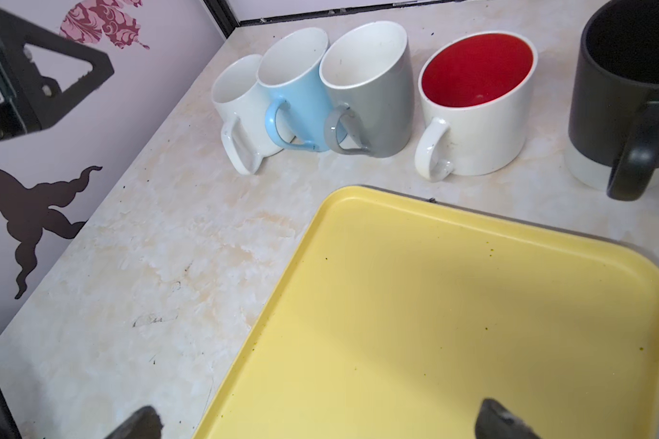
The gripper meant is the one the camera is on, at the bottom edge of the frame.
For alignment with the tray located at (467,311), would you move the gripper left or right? The tray is positioned to the gripper's right.
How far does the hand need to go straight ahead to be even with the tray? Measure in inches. The forward offset of the tray from the gripper's fingertips along the tool axis is 5.3 inches.
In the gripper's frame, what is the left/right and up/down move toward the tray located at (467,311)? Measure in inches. In gripper coordinates, pointing the fingers straight at the tray located at (467,311) calls for a shift of 4.7 inches to the right and 2.8 inches down.
